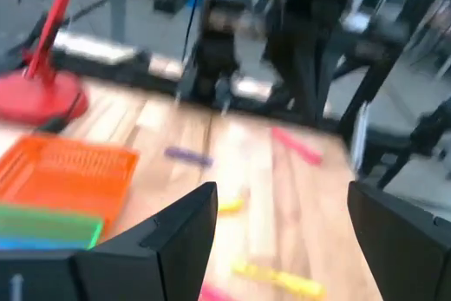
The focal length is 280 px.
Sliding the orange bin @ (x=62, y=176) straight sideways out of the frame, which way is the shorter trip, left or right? left
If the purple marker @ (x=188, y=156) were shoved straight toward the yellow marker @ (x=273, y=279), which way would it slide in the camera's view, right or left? right
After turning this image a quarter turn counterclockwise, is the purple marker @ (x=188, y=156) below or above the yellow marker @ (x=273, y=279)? below
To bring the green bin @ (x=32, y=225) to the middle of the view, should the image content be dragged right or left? right
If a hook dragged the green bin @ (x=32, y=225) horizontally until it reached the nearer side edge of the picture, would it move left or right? left
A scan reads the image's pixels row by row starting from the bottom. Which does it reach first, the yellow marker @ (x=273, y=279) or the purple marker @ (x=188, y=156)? the yellow marker
